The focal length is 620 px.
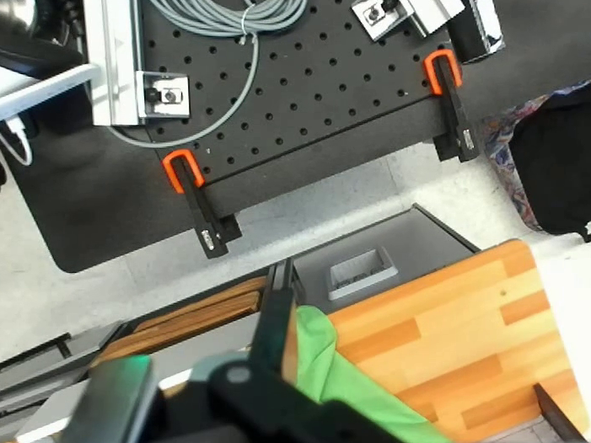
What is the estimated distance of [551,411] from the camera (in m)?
0.75

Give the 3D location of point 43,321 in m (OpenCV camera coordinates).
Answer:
(-0.557, 0.224, 1.439)

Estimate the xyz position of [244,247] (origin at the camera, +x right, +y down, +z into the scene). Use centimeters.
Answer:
(-11.0, 5.8, 139.2)

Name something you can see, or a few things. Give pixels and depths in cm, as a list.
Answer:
- towel (362, 389): 80.2 cm

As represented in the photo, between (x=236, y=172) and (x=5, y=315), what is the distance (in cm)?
102.6

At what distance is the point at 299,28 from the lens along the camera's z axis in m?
0.60

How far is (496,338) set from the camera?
79.2 cm

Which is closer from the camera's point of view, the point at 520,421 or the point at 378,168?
the point at 520,421

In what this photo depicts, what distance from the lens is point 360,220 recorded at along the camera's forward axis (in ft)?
4.49

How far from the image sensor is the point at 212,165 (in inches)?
24.67

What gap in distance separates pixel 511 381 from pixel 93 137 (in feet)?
1.95

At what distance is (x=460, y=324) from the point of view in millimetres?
792

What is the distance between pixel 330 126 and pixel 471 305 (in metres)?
0.33

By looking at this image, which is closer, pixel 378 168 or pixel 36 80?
pixel 36 80

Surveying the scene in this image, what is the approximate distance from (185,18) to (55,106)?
15.8 cm

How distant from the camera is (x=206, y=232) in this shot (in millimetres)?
608

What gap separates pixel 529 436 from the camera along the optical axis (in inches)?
30.48
